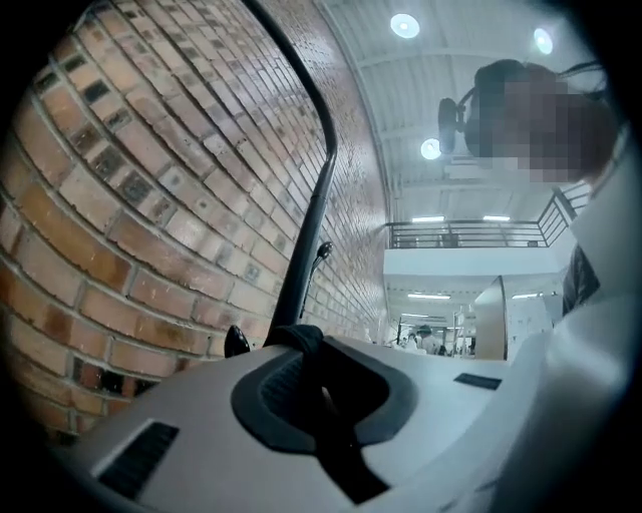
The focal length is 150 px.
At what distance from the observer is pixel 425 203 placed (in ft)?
15.92

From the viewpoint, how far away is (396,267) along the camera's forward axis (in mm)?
3292

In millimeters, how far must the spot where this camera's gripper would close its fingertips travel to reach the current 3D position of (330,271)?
669

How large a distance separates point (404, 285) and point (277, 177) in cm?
417.4

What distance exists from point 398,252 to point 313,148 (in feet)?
11.28

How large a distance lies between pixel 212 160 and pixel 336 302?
0.83 meters

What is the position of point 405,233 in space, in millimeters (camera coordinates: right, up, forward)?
(2378, 582, 3914)

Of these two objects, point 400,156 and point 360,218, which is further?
point 400,156

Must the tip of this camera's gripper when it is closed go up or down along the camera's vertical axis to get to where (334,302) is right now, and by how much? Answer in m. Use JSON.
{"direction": "down", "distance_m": 0.216}

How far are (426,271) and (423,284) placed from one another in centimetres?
67.5

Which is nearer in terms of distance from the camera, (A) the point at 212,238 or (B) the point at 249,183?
(A) the point at 212,238

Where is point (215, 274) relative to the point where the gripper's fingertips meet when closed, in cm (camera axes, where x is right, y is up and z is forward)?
(-22.9, 1.3, 16.8)

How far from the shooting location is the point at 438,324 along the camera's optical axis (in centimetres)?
498.4

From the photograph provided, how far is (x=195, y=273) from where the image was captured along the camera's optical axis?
0.24 m

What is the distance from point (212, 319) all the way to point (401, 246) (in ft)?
14.29

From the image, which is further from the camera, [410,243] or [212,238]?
[410,243]

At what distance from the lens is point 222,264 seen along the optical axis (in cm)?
29.3

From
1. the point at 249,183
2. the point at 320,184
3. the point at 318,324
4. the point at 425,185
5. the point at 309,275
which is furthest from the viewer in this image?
the point at 425,185

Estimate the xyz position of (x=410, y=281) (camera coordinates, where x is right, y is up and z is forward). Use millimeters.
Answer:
(2205, -652, 3382)

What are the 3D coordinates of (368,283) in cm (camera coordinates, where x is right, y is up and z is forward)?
(56.7, -34.0, 174.2)

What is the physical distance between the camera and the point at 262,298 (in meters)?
0.39

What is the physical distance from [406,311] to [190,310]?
681.8cm

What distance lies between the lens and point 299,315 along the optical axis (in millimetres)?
141

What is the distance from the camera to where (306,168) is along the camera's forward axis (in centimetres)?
57.8

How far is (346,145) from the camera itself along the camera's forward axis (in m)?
1.08

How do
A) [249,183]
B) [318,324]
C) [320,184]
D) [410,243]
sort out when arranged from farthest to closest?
[410,243] → [318,324] → [249,183] → [320,184]

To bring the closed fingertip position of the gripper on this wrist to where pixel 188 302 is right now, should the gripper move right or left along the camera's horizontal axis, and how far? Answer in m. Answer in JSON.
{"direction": "left", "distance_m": 0.257}
